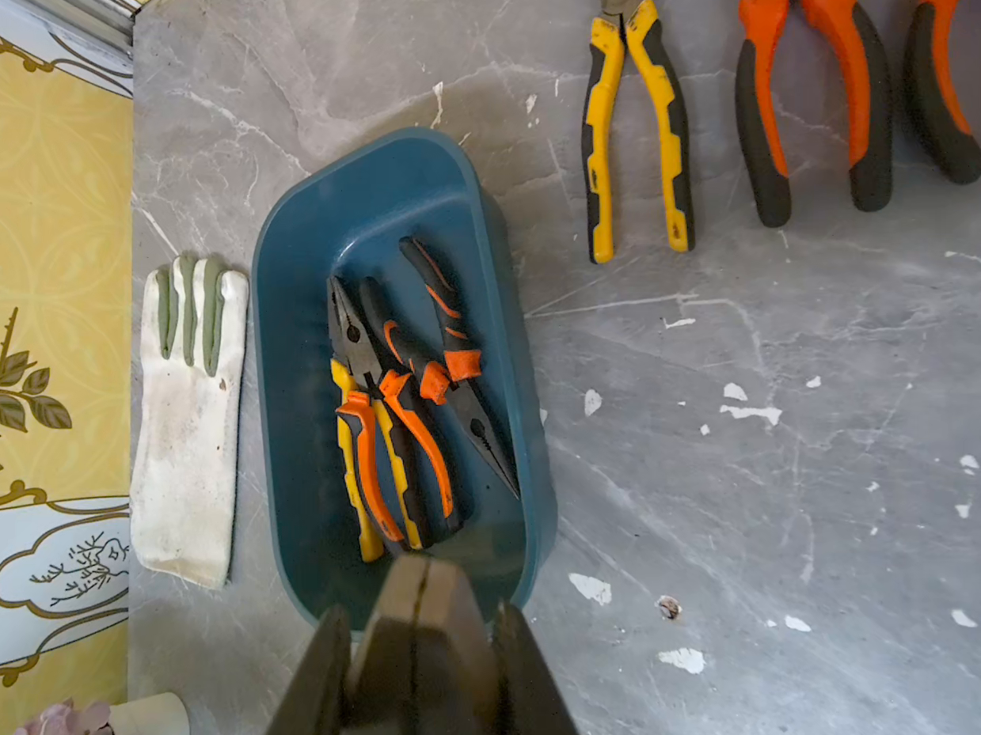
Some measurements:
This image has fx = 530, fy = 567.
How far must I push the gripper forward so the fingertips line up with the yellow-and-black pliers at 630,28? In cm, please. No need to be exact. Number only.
25
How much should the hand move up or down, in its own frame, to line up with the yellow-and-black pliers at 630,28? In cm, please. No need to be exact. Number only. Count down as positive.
-10
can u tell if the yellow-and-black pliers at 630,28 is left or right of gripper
right
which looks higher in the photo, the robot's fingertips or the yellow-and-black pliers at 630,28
the yellow-and-black pliers at 630,28
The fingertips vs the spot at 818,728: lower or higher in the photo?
higher
